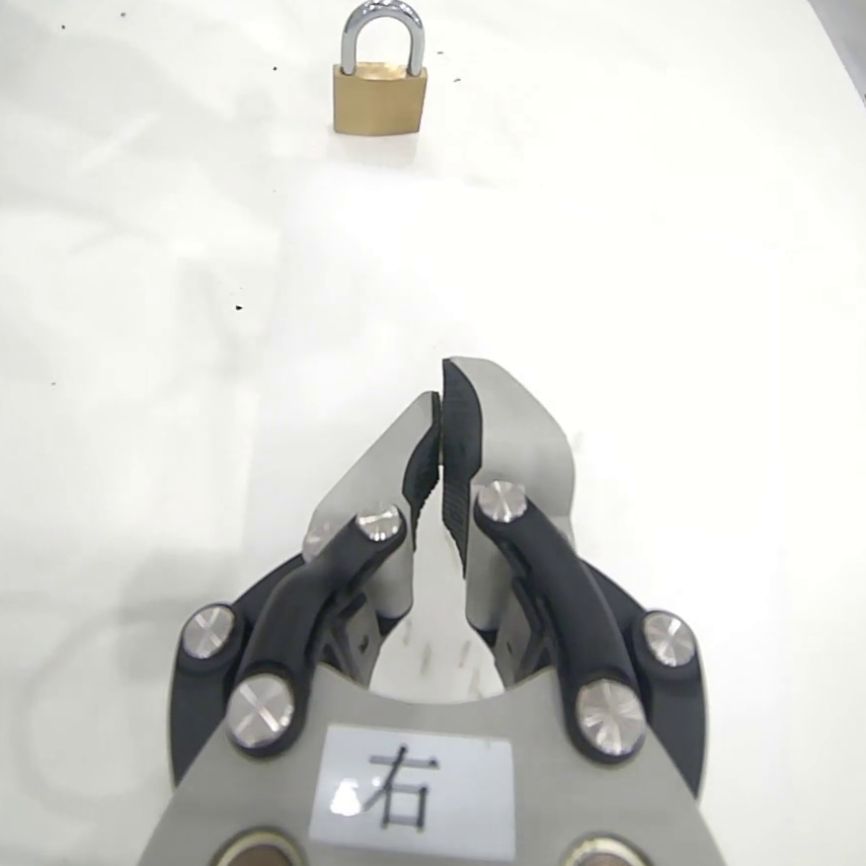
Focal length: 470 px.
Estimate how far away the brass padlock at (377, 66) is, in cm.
21.9
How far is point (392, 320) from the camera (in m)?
0.208
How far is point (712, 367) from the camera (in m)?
0.227
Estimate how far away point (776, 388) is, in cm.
23.0
